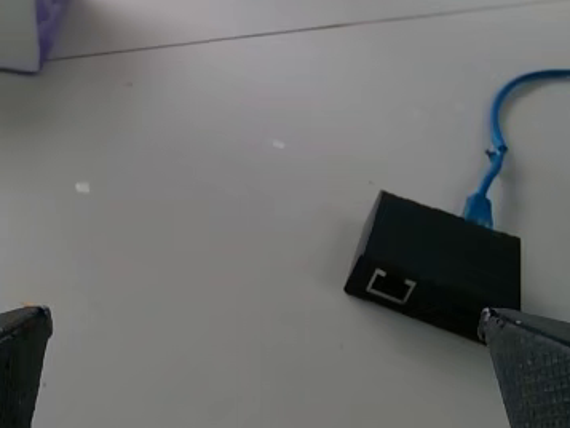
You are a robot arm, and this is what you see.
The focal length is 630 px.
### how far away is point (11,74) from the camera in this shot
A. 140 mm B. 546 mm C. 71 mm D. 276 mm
D.

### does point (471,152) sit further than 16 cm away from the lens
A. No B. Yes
B.

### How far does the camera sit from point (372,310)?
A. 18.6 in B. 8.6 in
B.

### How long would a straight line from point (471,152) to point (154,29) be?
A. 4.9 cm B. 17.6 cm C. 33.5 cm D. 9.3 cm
B.

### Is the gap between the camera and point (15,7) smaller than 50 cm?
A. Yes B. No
A.

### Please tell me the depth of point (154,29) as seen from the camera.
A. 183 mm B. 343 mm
B.

